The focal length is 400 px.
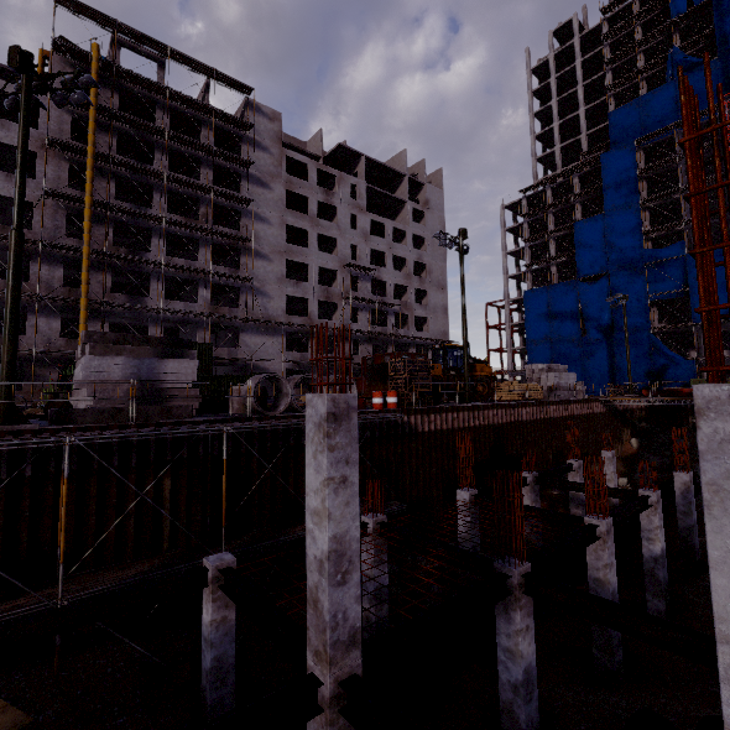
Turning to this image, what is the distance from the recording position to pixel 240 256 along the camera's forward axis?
132 feet

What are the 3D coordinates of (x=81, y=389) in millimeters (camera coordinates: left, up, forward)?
(11078, -928, 15723)

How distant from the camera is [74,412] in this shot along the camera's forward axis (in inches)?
507

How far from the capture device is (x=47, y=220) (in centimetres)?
3070

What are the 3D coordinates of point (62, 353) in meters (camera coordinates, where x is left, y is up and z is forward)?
(22.09, 0.89, 29.40)

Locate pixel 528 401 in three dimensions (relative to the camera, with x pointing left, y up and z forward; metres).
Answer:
(-11.84, -2.60, 28.33)

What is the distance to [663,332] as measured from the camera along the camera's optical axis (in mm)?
47583

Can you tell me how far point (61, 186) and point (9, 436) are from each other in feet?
98.3

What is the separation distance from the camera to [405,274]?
5503 cm

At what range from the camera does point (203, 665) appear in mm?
9762

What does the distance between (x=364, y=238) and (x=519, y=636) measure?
47704mm

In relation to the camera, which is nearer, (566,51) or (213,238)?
(213,238)

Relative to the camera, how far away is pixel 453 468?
72.7 feet

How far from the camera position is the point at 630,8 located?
5546cm

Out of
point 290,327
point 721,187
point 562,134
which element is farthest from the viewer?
point 562,134

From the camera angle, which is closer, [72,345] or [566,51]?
[72,345]

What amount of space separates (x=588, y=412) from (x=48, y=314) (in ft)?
145

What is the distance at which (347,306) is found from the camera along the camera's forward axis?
4826 centimetres

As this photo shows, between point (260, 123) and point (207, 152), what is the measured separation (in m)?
8.15

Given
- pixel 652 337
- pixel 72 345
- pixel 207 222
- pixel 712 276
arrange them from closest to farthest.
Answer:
1. pixel 712 276
2. pixel 72 345
3. pixel 207 222
4. pixel 652 337

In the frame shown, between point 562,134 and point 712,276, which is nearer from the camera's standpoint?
point 712,276

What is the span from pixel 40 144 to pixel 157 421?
3121 cm

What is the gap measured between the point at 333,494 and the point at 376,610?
8.83m
